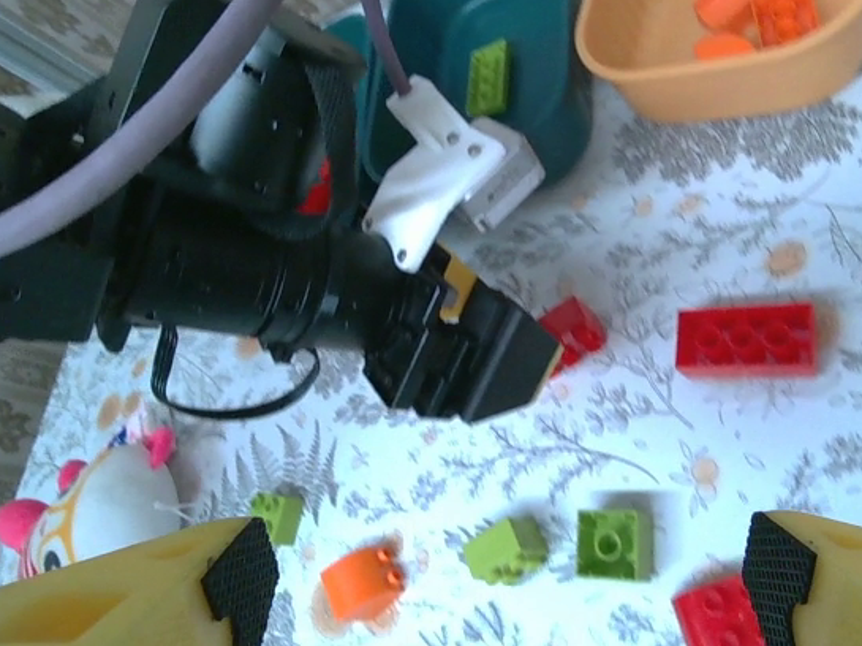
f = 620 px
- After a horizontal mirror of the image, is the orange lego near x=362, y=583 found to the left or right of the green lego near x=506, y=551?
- Right
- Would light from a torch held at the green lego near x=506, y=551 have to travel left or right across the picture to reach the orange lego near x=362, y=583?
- Left
